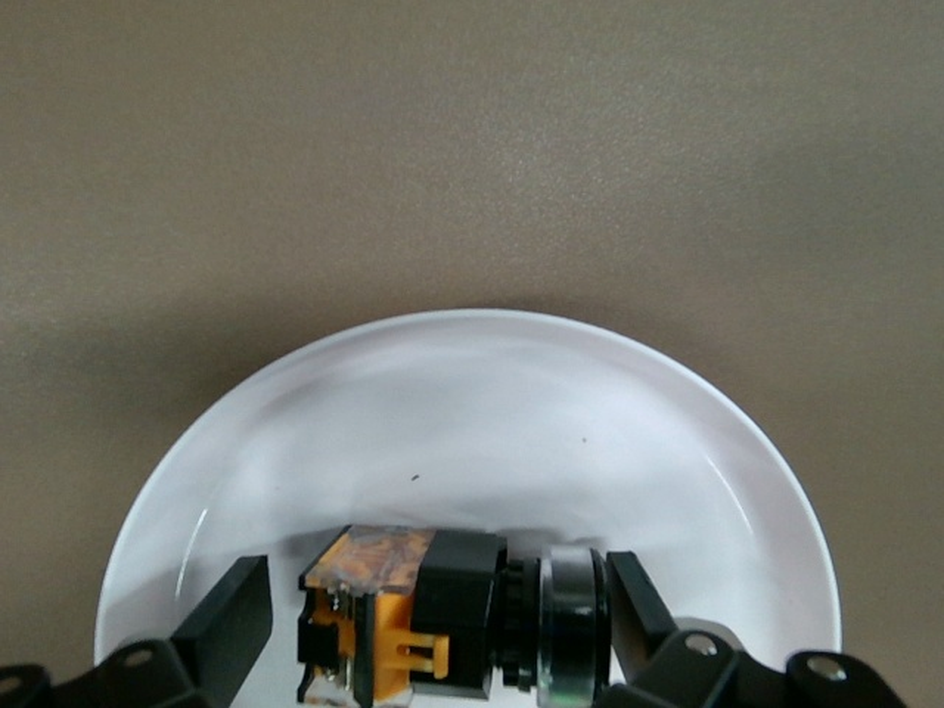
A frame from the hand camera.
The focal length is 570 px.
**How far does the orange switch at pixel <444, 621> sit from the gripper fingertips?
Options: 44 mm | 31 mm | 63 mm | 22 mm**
44 mm

